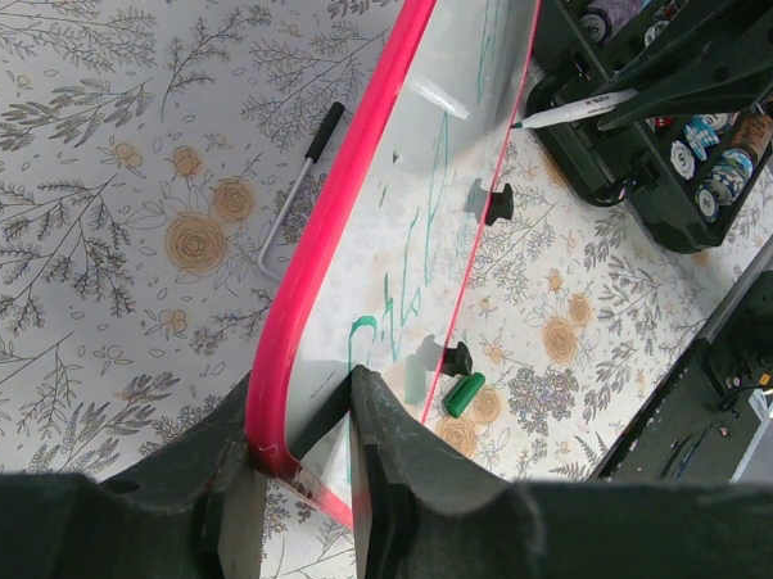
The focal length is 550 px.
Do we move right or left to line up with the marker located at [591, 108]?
right
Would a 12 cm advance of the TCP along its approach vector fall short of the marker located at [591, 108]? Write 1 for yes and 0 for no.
1
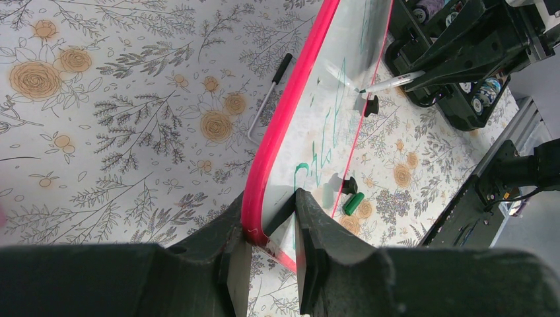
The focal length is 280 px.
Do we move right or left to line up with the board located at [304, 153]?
right
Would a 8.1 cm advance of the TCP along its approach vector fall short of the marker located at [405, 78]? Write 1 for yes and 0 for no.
1
